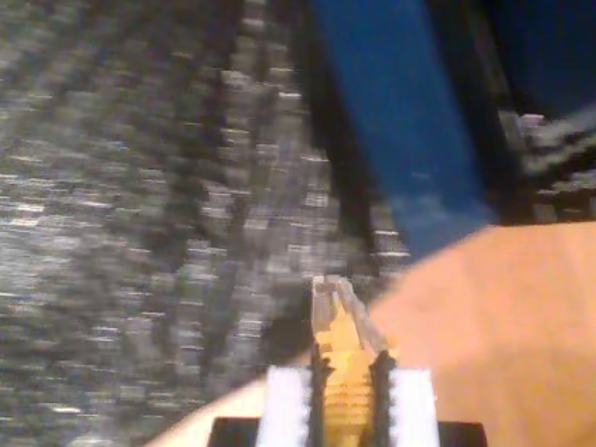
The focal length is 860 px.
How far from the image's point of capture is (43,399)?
1.177 ft

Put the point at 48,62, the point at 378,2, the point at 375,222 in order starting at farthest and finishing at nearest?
1. the point at 378,2
2. the point at 375,222
3. the point at 48,62

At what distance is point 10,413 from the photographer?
1.161 feet

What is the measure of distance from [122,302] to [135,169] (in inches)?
2.23

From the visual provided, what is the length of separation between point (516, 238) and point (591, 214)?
0.87m

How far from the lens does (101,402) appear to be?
1.205 ft

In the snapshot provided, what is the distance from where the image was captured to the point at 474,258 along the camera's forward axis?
128.0 cm

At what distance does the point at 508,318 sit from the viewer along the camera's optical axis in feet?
4.30

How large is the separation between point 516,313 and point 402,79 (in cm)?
90.5

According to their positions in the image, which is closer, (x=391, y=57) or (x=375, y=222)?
(x=375, y=222)

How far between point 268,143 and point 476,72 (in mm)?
137

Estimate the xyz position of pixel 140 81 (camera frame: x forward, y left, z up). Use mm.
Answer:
(380, 68, 62)

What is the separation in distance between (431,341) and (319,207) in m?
0.88

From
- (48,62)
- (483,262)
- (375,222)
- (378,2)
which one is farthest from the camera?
(483,262)

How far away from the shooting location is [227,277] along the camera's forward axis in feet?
1.26

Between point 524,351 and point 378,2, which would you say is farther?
point 524,351

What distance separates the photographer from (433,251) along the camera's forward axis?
0.48 m

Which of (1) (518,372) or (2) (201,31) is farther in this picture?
(1) (518,372)

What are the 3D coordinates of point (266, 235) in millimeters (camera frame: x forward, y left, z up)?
(392, 14, -5)

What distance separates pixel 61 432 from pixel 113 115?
0.435ft

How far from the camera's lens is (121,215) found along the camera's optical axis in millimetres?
372

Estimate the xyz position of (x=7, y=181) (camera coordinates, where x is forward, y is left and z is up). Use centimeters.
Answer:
(35.7, 11.6, 1.7)

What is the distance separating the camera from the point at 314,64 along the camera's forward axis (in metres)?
0.41
